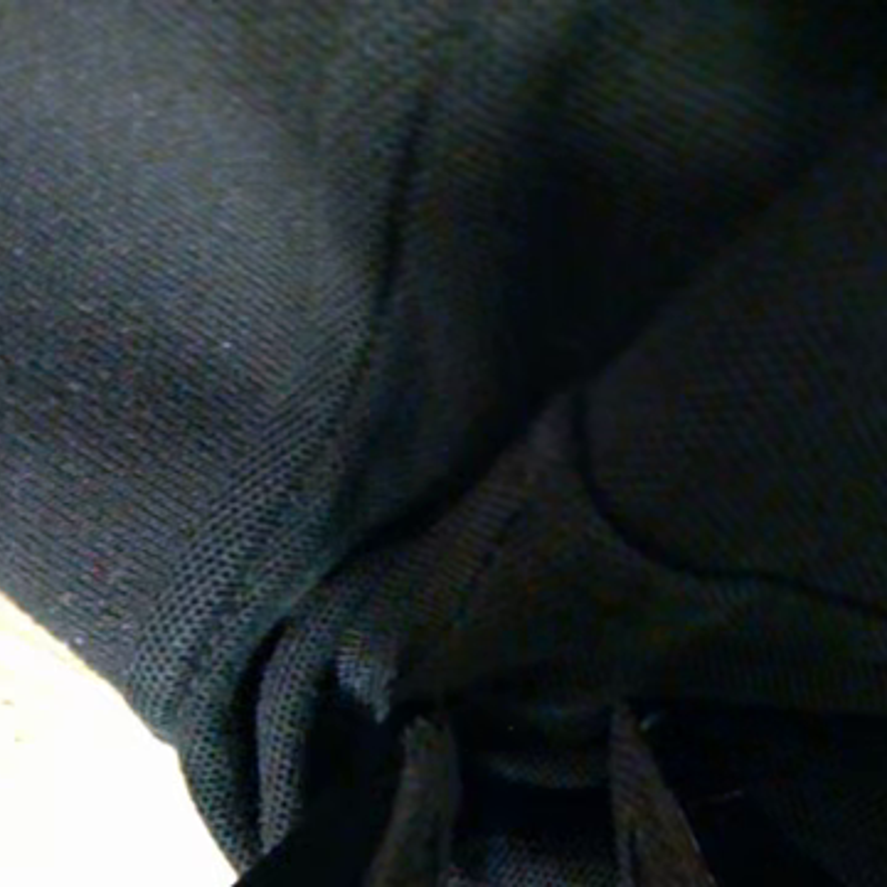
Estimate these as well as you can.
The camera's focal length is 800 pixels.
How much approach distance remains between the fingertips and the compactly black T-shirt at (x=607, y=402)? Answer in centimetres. Approximately 1.1 cm.
